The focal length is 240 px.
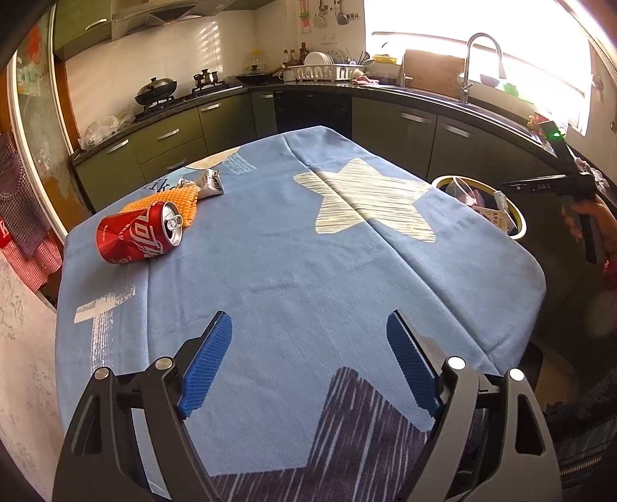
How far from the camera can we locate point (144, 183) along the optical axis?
1.19 meters

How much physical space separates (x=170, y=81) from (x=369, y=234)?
170.8cm

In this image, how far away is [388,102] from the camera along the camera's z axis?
29.82 inches

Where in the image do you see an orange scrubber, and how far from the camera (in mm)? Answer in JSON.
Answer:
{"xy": [187, 198], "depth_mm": 293}

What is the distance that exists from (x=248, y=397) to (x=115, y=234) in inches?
9.02

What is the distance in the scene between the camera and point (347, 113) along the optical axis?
0.93 meters

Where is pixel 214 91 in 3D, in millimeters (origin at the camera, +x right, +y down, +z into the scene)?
(-646, -1148, 1290)

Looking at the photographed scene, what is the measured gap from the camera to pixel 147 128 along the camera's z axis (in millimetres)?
1025

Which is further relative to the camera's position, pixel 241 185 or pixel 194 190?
pixel 241 185

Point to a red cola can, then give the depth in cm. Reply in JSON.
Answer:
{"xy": [141, 238], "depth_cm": 21.6}

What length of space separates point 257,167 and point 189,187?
13.4cm

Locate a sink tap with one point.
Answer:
[465, 72]

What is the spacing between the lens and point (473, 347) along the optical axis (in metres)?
0.15

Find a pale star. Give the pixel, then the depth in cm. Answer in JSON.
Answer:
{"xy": [366, 201], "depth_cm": 30.5}

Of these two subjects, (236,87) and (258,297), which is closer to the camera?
(258,297)

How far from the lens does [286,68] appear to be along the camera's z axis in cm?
125.7

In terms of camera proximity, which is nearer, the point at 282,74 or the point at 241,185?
the point at 241,185

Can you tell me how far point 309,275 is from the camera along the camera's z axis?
0.22m

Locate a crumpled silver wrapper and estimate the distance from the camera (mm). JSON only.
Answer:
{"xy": [210, 184], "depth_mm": 335}

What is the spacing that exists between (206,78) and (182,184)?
155.9cm

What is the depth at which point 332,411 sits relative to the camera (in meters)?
0.14

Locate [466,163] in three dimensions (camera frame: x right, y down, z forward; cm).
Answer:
(56.9, -32.4, 65.8)
